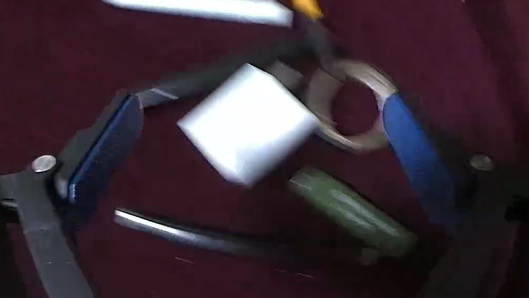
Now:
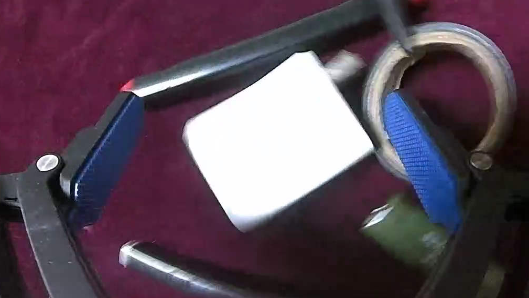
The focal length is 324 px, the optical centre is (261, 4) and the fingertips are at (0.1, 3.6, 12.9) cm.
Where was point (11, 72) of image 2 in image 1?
[11, 86]
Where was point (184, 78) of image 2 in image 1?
[169, 90]
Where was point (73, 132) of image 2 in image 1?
[69, 135]
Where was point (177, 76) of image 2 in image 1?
[164, 88]
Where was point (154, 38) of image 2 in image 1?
[139, 64]
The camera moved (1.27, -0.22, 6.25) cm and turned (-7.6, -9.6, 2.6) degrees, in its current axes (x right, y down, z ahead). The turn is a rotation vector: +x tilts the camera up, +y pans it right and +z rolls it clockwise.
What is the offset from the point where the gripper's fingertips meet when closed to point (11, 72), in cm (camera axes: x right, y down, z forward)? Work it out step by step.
In image 1: (11, 86)
Lens distortion: large, but it has little effect on this depth
Without the rotation = (11, 86) rotated by (7.6, 9.6, -2.6) degrees = (95, 44)
Disparity in x = 95 − 11 = 84 px
Pixels from centre = 95 − 261 = -166 px
Depth = (focal length × move right − pixels from centre × move ahead) ÷ disparity = (324 × 1.27 − (-166) × 6.25) ÷ 84 = (411.48 − (-1037.5)) ÷ 84 = 1448.98 ÷ 84 = 17.2 cm
Right of the camera ≈ -17.4 cm
Down from the camera ≈ 4.8 cm
From the fingertips = (right, down, depth) − fingertips = (-17.4, 4.8, 17.2) − (0.1, 3.6, 12.9) = (-17.5, 1.2, 4.3) cm
Between the fingers? no
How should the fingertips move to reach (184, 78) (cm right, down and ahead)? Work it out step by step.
In image 1: (169, 90)
Lens distortion: small
Without the rotation = (169, 90) rotated by (7.6, 9.6, -2.6) degrees = (230, 46)
Disparity in x = 230 − 184 = 46 px
Pixels from centre = 230 − 261 = -31 px
Depth = (focal length × move right − pixels from centre × move ahead) ÷ disparity = (324 × 1.27 − (-31) × 6.25) ÷ 46 = (411.48 − (-193.75)) ÷ 46 = 605.23 ÷ 46 = 13.2 cm
Right of the camera ≈ -3.3 cm
Down from the camera ≈ 3.2 cm
From the fingertips = (right, down, depth) − fingertips = (-3.3, 3.2, 13.2) − (0.1, 3.6, 12.9) = (-3.4, -0.4, 0.3) cm
Between the fingers? maybe
